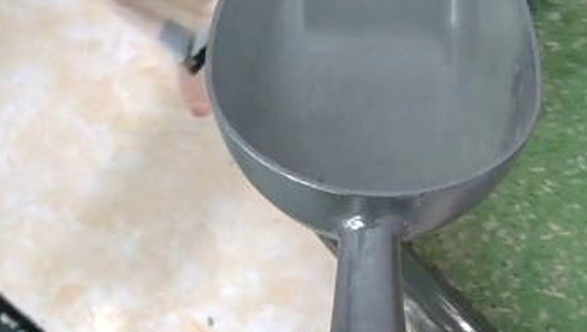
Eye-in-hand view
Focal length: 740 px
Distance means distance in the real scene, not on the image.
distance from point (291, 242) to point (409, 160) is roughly 0.285 m
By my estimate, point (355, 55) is 0.202 m from the camera.
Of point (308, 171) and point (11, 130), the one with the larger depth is point (11, 130).
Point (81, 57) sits 0.524 m from the camera.
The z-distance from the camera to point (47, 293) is 0.505 m.
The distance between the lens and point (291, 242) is 0.456 m.
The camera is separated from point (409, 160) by 0.177 m.
